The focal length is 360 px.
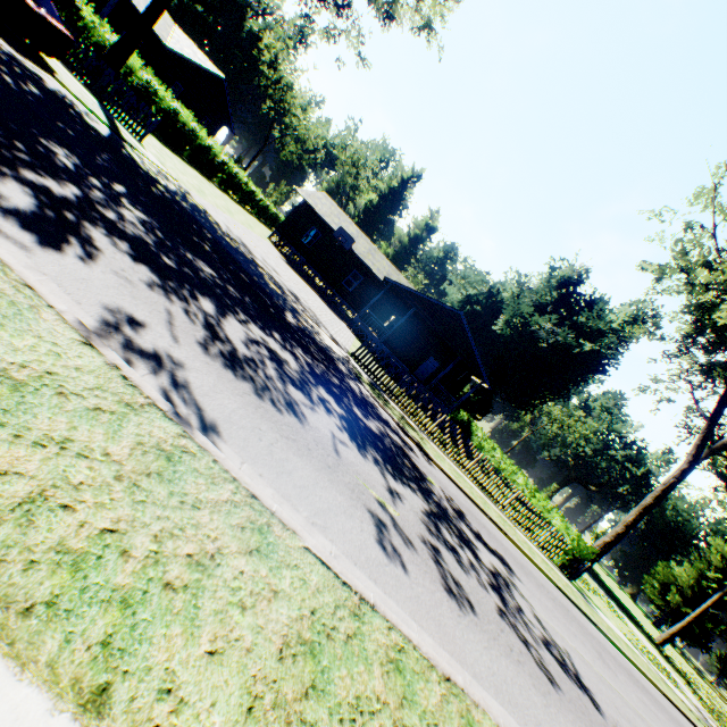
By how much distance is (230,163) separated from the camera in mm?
31062

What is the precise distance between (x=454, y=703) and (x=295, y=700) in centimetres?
208

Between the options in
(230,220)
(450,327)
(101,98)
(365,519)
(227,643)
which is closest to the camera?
(227,643)

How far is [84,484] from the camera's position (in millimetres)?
2201

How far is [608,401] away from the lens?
255ft

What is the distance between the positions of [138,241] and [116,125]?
10.5 m

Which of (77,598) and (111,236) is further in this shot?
(111,236)

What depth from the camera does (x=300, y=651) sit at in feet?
8.24

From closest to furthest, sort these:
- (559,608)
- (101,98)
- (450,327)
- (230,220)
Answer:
(559,608) → (101,98) → (230,220) → (450,327)

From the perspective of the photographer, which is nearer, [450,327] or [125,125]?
[125,125]

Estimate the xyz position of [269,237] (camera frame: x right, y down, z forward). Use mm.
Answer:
(-7928, -10618, 30750)

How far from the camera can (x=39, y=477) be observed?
6.65ft

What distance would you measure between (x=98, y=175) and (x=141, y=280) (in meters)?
3.92

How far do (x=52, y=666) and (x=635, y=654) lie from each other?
72.1 feet

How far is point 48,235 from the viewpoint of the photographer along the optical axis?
13.8 ft

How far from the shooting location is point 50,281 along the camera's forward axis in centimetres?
362

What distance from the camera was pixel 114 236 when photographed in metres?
5.64

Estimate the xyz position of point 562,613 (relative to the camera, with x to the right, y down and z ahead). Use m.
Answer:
(5.86, 7.36, 10.68)

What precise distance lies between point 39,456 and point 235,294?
7047 mm

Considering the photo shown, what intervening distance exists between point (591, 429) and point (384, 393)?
7989cm

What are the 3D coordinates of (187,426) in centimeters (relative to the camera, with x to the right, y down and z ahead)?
(-164, 59, 339)

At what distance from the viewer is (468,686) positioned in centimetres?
380

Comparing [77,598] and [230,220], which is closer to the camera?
[77,598]
